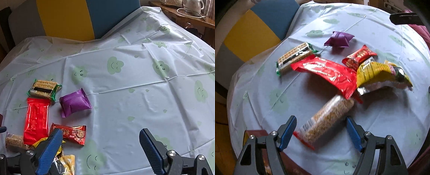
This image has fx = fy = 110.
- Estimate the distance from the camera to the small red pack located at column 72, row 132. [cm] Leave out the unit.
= 19.1
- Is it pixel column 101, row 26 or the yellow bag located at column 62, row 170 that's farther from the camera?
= pixel column 101, row 26
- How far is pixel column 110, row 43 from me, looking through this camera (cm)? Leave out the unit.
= 60.3
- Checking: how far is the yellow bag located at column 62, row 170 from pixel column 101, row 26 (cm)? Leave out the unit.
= 85.2
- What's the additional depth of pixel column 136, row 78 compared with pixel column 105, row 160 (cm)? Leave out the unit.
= 10.1
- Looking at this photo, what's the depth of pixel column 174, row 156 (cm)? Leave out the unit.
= 6.1
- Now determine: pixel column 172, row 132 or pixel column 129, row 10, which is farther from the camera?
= pixel column 129, row 10
